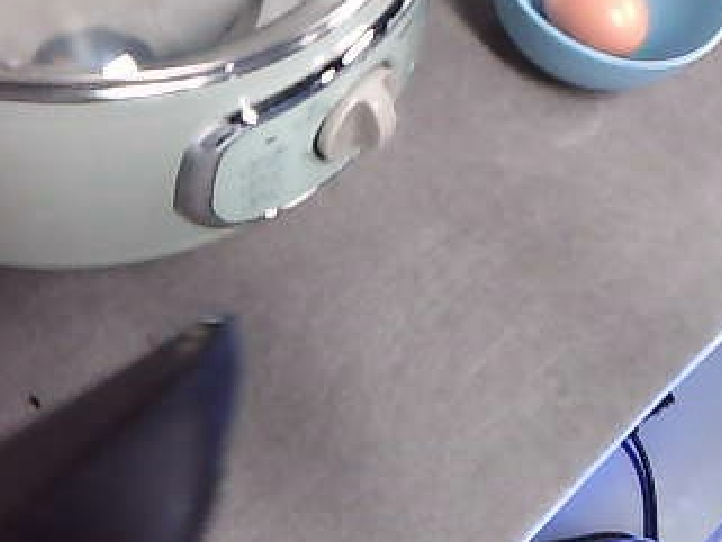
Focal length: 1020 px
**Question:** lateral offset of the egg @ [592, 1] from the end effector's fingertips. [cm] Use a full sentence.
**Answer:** The sideways correction needed to align the end effector with the egg @ [592, 1] is 4.1 cm to the right.

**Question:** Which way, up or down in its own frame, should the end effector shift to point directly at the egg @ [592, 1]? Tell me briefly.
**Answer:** You'd move down.

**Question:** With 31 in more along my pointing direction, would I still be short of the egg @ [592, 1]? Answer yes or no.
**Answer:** No

